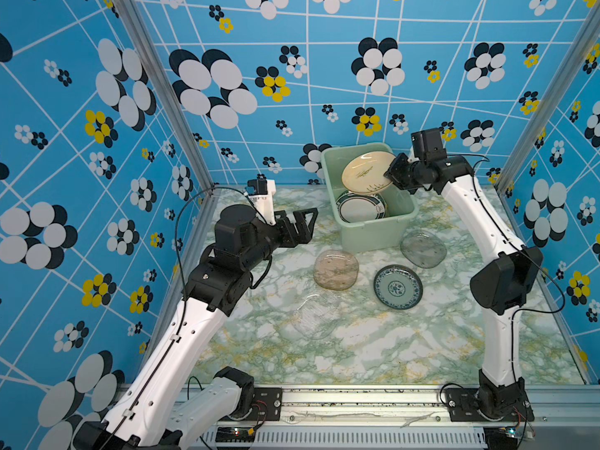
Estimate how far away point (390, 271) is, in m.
0.977
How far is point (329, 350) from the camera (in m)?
0.838
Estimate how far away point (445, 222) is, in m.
1.119
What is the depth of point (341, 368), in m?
0.810
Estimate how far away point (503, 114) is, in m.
1.025
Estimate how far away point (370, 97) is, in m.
0.977
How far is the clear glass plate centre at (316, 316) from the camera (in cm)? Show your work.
Edge pixels: (301, 332), (332, 301)
Real size: about 12.4 cm
Size in the image = sqrt((332 - 301)^2 + (332 - 301)^2) = 44 px
Focal length: about 310 px
Distance from the camera = focal length * real size / size in the image = 310 * 12.4 / 44 = 87.4 cm
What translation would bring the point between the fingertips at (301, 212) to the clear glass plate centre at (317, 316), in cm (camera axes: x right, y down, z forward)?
2.4, 30.4, 20.3
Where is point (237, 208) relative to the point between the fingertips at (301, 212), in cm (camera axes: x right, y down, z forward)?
-8.7, -0.5, -17.7
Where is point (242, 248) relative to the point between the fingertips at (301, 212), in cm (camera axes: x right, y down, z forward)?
-7.8, 6.2, -17.9
